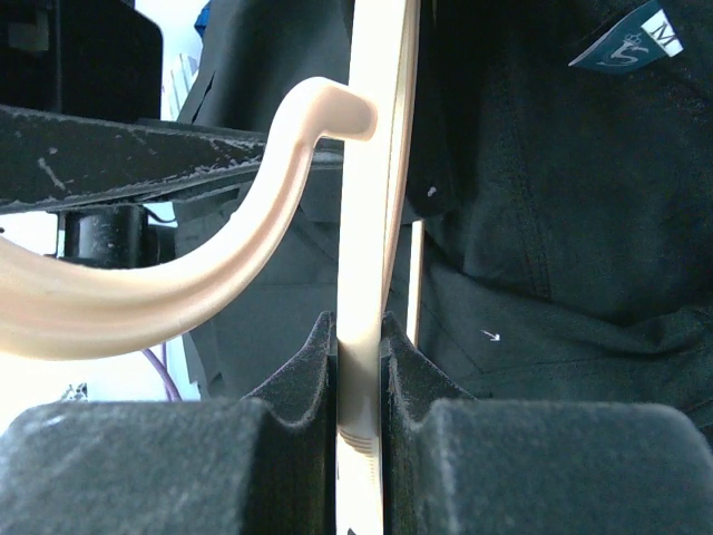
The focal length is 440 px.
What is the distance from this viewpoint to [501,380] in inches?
7.68

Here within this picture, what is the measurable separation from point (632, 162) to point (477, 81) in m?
0.07

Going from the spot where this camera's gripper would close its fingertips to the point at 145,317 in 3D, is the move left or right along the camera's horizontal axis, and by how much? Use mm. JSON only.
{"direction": "left", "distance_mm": 33}

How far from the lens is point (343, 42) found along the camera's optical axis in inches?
9.55

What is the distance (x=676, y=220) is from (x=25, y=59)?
0.20 m

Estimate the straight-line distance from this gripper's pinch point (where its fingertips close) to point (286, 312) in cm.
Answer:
13.3

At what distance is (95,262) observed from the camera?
1.218 ft

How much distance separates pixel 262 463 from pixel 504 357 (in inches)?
6.98

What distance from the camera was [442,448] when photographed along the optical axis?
0.105 feet

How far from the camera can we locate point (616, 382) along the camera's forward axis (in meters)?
0.17

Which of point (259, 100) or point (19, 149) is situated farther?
point (259, 100)

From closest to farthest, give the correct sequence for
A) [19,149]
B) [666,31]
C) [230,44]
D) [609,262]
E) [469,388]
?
1. [19,149]
2. [666,31]
3. [609,262]
4. [469,388]
5. [230,44]

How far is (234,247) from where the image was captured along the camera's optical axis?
0.277 ft

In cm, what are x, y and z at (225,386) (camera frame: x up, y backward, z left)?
(-8.0, -31.2, 9.9)

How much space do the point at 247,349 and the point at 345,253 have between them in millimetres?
201

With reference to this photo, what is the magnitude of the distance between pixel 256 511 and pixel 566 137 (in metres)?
0.17

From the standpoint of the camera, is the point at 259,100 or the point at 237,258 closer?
the point at 237,258

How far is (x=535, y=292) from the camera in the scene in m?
0.18

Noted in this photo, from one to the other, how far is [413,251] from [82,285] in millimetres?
164

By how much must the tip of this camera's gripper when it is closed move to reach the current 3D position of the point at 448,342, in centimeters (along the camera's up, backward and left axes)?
(-1.8, -6.4, -4.2)

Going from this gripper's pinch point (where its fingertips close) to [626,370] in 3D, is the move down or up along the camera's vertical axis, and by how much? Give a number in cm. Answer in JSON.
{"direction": "down", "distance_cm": 2.1}

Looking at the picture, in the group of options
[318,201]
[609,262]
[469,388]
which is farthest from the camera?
[318,201]

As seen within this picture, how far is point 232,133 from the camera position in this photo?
120 mm

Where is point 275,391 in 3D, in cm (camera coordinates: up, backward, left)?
(-2.2, -8.1, 1.6)

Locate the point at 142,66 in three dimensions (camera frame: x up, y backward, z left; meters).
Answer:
(0.069, -0.145, 0.074)

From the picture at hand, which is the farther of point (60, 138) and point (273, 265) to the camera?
point (273, 265)

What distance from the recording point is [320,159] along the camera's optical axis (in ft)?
0.44
